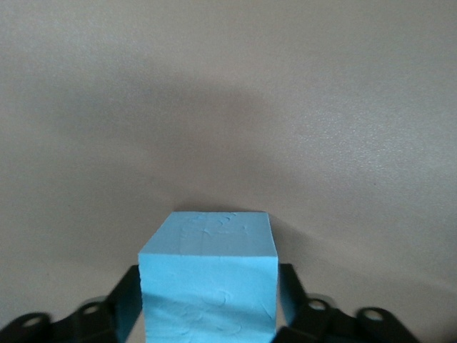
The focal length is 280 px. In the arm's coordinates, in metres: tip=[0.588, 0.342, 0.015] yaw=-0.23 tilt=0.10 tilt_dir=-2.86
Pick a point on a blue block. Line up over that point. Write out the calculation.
Blue block: at (208, 286)
Where the gripper would land: (212, 273)
Gap right in the image ≈ 0.006 m
Gap up in the image ≈ 0.019 m, ignoring height (the point only appears below the landing spot because of the viewpoint)
Image right, in the arm's axes = (cos(yaw), sin(yaw)) = (cos(-0.23), sin(-0.23)) = (0.974, -0.228)
Image up, in the arm's axes = (-sin(yaw), cos(yaw)) = (0.228, 0.974)
Move = gap right × image right + gap up × image up = 0.006 × (0.974, -0.228) + 0.019 × (0.228, 0.974) = (0.010, 0.017) m
Goal = tip + move = (0.588, 0.342) + (0.010, 0.017) = (0.598, 0.359) m
Length of the move = √(0.010² + 0.017²) = 0.01972 m
Lined up already (within 0.02 m)? 0.01972 < 0.02, so yes
